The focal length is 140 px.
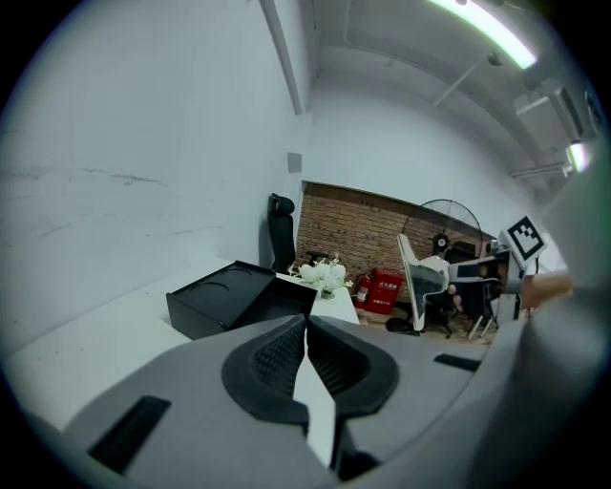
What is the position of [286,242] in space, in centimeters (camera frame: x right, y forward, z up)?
(-17.4, 135.6, 2.5)

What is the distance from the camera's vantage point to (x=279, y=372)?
64 millimetres

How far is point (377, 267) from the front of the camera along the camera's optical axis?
1.824 m

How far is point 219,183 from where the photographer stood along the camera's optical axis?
21.56 inches

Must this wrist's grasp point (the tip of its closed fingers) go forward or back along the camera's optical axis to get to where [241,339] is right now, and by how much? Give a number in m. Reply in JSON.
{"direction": "back", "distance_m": 0.045}

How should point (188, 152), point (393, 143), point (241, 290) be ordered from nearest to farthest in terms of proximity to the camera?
1. point (241, 290)
2. point (188, 152)
3. point (393, 143)

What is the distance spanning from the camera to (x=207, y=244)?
558mm

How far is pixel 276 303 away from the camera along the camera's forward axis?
1.287 ft

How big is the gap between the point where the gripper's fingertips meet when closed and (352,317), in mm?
342

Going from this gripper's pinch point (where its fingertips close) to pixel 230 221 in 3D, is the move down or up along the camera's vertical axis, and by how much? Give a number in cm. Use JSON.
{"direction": "up", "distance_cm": 17.7}

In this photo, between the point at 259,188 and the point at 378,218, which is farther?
the point at 378,218

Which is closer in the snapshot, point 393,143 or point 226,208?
point 226,208

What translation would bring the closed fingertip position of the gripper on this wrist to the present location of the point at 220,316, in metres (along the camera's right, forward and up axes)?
(-0.150, 0.095, -0.067)

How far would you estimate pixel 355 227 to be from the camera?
5.838 ft

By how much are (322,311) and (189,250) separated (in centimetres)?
51.9

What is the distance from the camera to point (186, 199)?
0.401 m

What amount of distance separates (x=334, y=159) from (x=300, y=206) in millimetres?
709

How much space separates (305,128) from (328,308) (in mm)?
1780

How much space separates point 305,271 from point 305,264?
4.840 ft

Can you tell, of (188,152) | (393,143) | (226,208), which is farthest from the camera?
(393,143)

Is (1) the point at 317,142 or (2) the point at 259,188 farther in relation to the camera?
(1) the point at 317,142

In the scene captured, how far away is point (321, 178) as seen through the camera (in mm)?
1570

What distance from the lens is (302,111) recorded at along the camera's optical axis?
1293 millimetres

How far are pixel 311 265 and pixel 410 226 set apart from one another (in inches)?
44.23

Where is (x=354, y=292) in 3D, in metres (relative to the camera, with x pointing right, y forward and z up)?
(0.696, 1.916, -0.678)

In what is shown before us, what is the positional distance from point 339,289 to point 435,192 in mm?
1959

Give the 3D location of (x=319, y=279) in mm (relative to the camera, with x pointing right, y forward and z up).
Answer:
(45, 450, -111)
